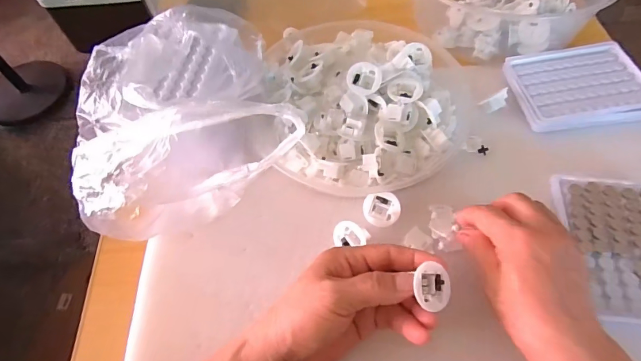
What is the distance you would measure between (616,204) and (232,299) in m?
0.35

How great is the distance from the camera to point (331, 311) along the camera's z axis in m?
0.26

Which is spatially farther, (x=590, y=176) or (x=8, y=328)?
(x=8, y=328)

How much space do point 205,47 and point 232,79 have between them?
0.03 metres

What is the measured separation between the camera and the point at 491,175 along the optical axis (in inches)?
14.86

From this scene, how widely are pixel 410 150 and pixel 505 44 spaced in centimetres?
21.0

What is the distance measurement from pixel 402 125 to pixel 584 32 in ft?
1.04

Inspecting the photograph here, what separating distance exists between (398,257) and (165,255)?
203 mm

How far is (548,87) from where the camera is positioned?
0.41 metres

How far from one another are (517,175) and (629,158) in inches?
4.52

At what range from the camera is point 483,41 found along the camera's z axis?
1.488 ft

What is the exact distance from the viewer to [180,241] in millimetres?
355

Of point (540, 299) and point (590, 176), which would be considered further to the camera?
point (590, 176)

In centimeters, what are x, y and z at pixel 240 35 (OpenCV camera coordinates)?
(-8.2, -14.8, 40.1)

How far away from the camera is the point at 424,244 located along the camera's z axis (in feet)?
1.14

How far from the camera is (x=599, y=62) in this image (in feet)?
1.42

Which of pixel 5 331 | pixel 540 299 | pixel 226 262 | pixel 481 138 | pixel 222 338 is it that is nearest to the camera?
pixel 540 299

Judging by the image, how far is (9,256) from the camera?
113.9 cm

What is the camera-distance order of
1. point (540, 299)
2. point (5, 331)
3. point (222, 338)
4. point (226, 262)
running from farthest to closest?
point (5, 331), point (226, 262), point (222, 338), point (540, 299)

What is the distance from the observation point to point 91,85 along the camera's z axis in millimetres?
328

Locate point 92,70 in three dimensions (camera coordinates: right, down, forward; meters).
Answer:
(-0.191, -0.092, 0.329)

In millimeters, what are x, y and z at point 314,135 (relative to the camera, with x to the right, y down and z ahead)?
(-6, -42, 367)

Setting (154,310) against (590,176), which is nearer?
(154,310)
